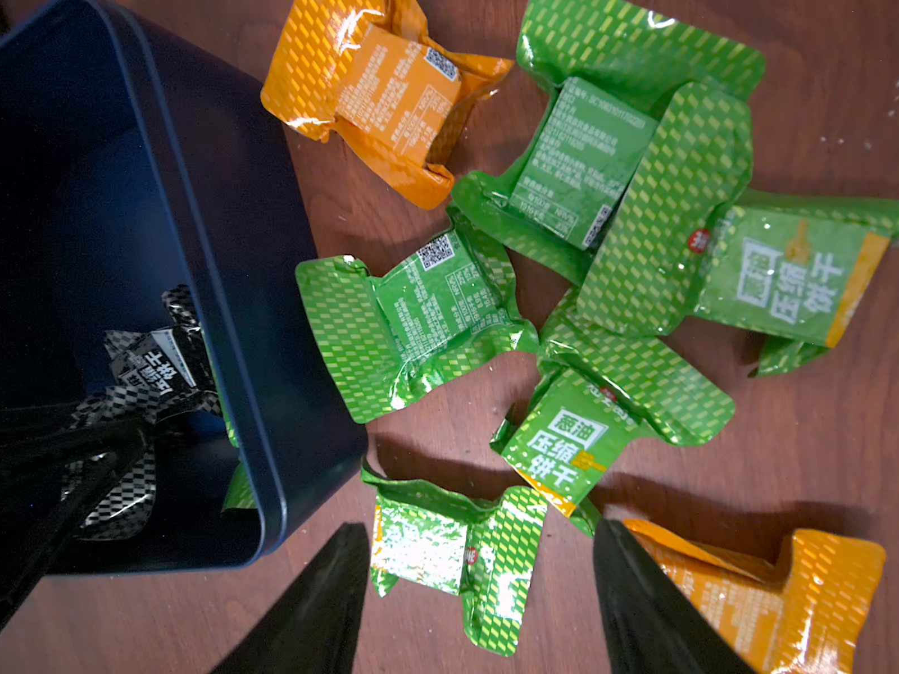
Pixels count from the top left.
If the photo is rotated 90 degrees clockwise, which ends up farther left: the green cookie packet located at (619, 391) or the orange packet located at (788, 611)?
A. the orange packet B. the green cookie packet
A.

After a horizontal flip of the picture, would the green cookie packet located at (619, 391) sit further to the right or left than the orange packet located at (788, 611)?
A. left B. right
B.

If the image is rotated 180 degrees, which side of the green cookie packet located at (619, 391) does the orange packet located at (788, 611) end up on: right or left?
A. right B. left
B.

